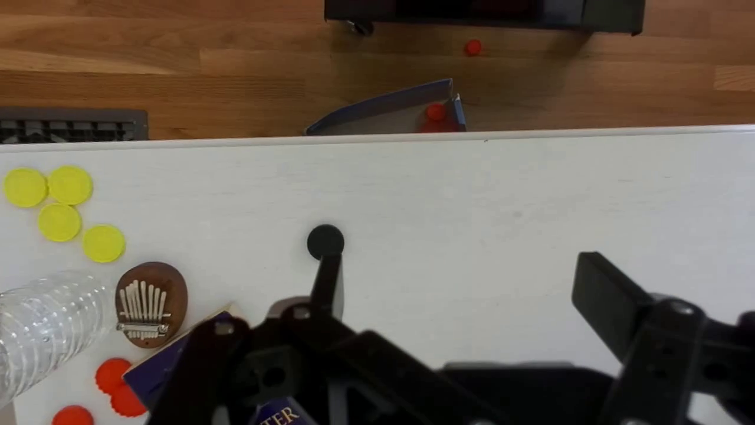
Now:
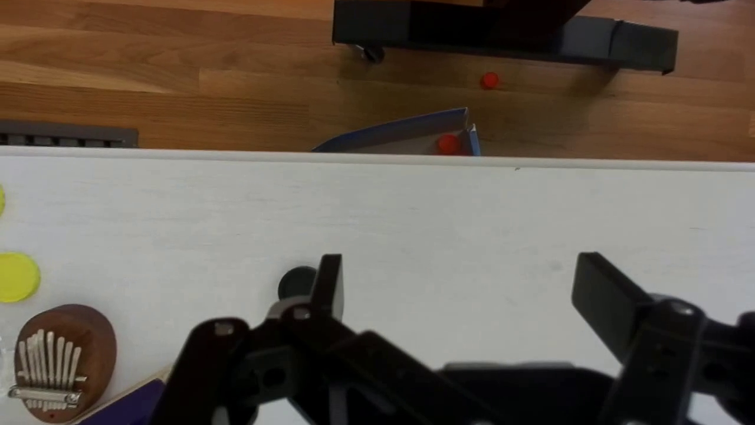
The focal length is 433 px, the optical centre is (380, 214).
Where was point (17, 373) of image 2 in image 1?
[119, 313]
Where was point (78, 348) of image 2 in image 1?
[164, 292]
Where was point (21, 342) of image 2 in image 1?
[121, 290]
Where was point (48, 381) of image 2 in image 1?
[143, 317]
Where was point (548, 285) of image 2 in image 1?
[511, 229]
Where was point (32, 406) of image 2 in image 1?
[132, 336]
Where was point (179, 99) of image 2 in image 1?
[183, 79]
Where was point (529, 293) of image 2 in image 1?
[497, 236]
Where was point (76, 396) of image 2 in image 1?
[166, 327]
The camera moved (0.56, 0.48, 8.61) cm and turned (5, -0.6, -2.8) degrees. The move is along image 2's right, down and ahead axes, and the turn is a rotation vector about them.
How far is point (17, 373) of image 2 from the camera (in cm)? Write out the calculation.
Match in image 1: (119, 313)
Lens distortion: small
Corrected for the turn = (119, 313) rotated by (-5, 0.6, 2.8) degrees = (114, 340)
Parallax in x = 114 − 17 = 97 px
Pixels from centre = 114 − 380 = -266 px
Depth = (focal length × move right − pixels from centre × move ahead) ÷ parallax = (433 × 0.56 − (-266) × 8.61) ÷ 97 = (242.48 − (-2290.26)) ÷ 97 = 2532.74 ÷ 97 = 26.1 cm
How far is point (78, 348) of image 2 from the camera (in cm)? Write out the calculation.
Match in image 1: (164, 292)
Lens distortion: small
Corrected for the turn = (164, 292) rotated by (-5, 0.6, 2.8) degrees = (161, 320)
Parallax in x = 161 − 78 = 83 px
Pixels from centre = 161 − 380 = -219 px
Depth = (focal length × move right − pixels from centre × move ahead) ÷ parallax = (433 × 0.56 − (-219) × 8.61) ÷ 83 = (242.48 − (-1885.59)) ÷ 83 = 2128.07 ÷ 83 = 25.6 cm
